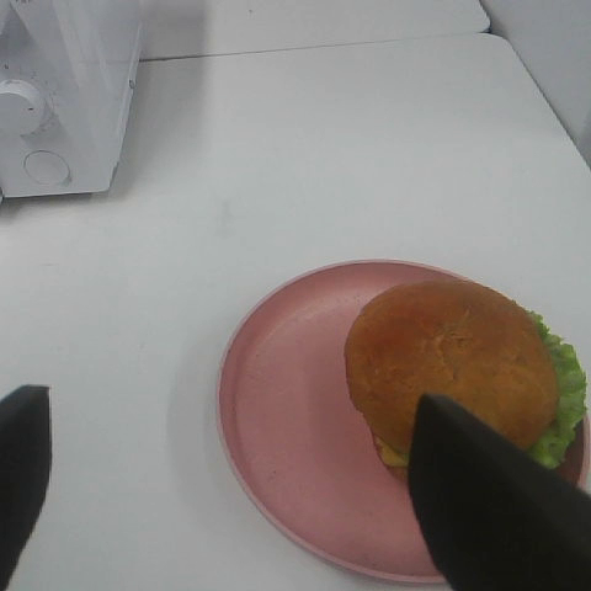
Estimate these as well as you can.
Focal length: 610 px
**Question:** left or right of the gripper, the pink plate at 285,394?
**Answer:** Pretty sure it's right.

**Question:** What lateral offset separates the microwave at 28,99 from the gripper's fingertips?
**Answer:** It comes to 14.2 centimeters left.

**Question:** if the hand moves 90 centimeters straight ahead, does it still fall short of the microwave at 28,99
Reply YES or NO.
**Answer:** NO.

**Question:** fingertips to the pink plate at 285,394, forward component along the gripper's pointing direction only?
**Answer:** Around 22.3 centimeters to go.

